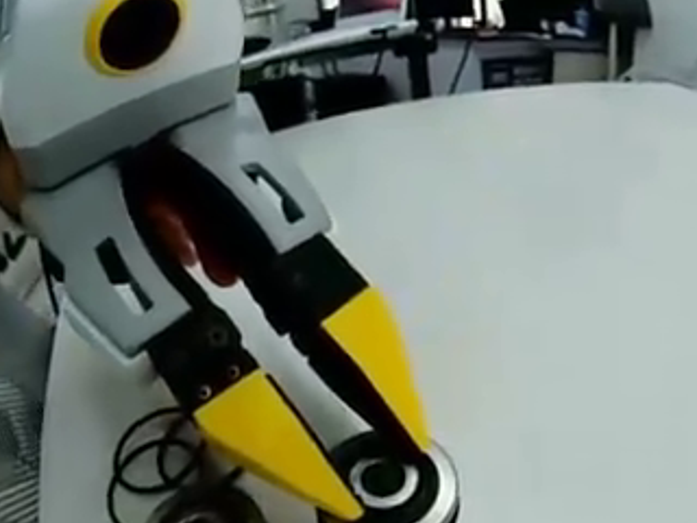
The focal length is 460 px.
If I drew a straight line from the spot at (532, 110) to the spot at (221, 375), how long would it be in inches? 21.8
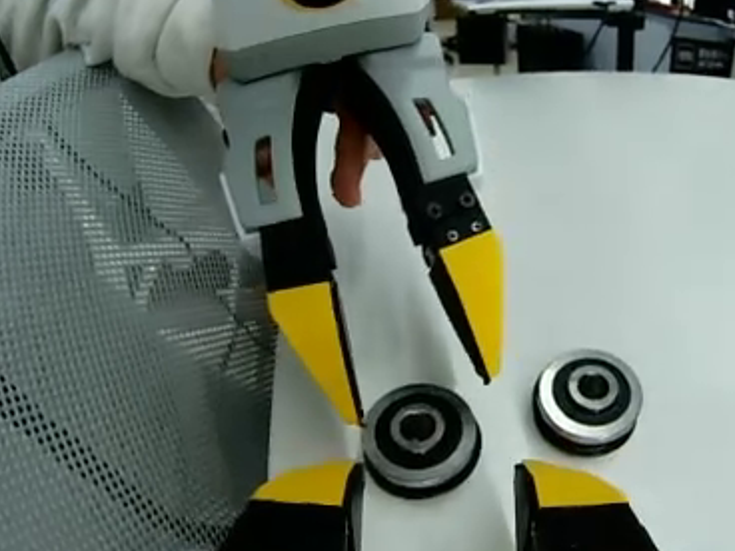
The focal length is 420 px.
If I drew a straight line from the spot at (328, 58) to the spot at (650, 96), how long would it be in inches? 18.7
